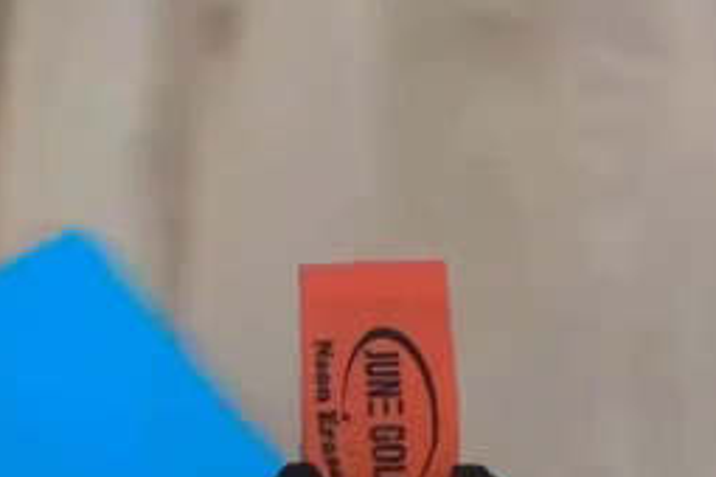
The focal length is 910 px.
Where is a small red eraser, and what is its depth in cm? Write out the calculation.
Pixel: (374, 411)
Edges: (304, 457), (459, 457)
Apparent size = 459 - 304 = 155 px
Real size ~ 1.7 cm
Depth = focal length * real size / apparent size = 910 * 1.7 / 155 = 10.0 cm
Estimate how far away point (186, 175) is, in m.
0.218
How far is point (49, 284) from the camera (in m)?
0.196
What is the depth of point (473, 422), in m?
0.202
